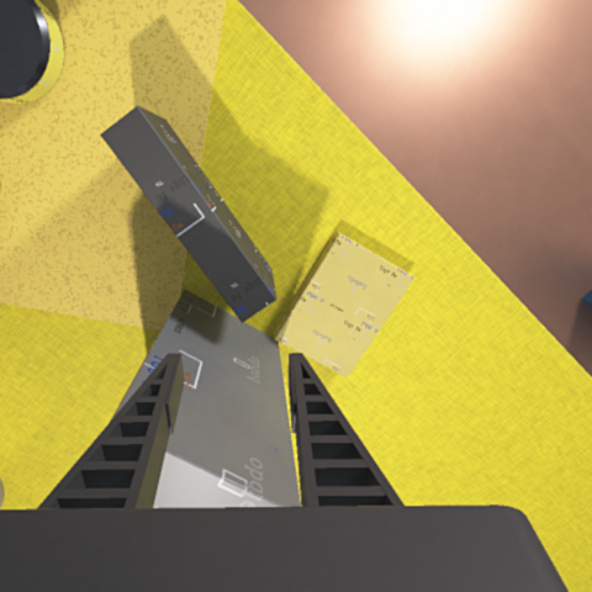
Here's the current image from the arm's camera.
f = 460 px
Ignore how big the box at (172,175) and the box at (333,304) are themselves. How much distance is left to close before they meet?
About 3.4 centimetres

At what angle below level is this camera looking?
About 73 degrees

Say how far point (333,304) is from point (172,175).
About 19.2 centimetres

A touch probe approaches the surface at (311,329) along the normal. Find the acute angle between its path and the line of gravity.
About 0 degrees

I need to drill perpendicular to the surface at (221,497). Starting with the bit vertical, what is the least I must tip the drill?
About 0 degrees

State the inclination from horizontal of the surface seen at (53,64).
About 89 degrees

